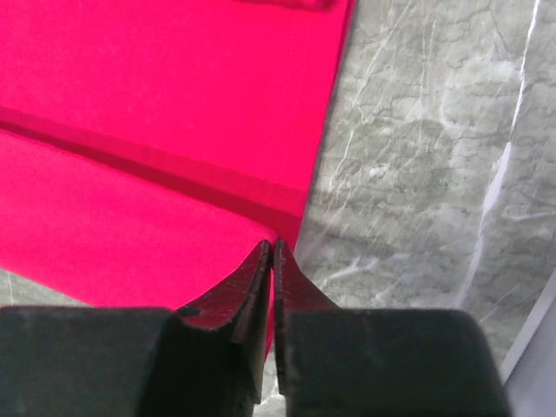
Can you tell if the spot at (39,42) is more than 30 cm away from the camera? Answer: No
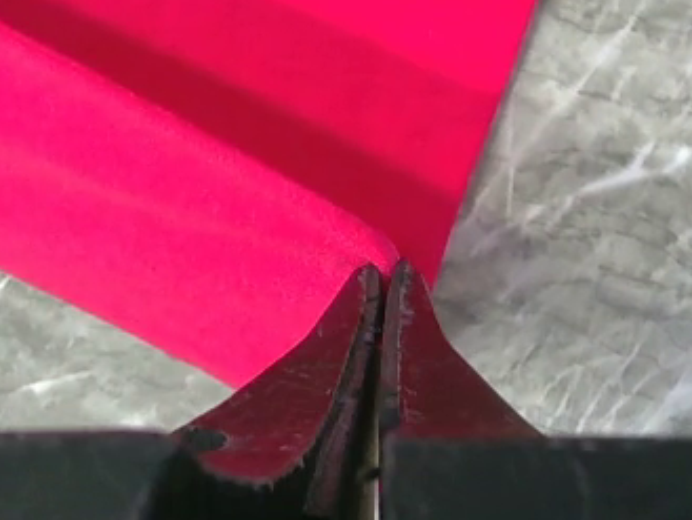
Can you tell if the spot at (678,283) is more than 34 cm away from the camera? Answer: No
